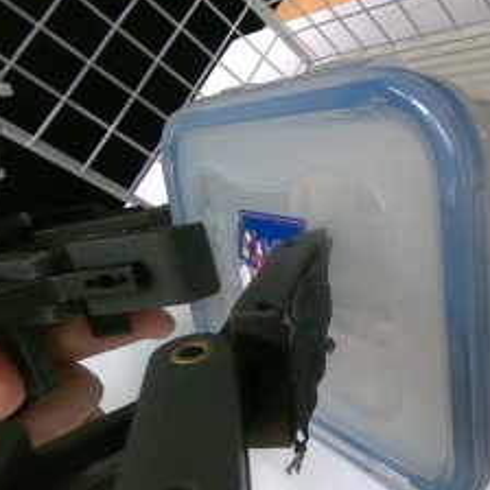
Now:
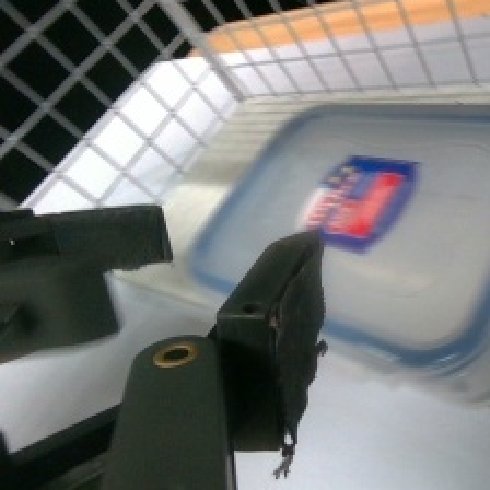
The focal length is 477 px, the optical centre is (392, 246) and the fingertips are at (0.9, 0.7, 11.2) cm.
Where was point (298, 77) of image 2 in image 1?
[361, 33]
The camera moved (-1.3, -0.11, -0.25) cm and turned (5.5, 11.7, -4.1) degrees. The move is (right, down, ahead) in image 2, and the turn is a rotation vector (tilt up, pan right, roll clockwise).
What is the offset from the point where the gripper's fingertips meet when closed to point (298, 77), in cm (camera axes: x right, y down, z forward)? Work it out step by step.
Same point in image 1: (361, 33)
Lens distortion: small
Corrected for the turn = (361, 33) rotated by (-5.5, -11.7, 4.1) degrees = (277, 75)
Disparity in x = 277 - 298 = -21 px
Pixels from centre = 277 - 392 = -115 px
Depth = (focal length × move right - pixels from centre × move ahead) / disparity = (477 × (-1.3) - (-115) × (-0.25)) / (-21) = (-620.1 - 28.75) / (-21) = -648.85 / (-21) = 30.9 cm
Right of the camera = (x - centre x) × depth / focal length = (298 - 392) × 30.9 / 477 = -6.1 cm
Down from the camera = (y - centre y) × depth / focal length = (77 - 246) × 30.9 / 477 = -10.9 cm
Offset = (right, down, depth) - fingertips = (-6.1, -10.9, 30.9) - (0.9, 0.7, 11.2) = (-7.0, -11.6, 19.7) cm
Between the fingers? no
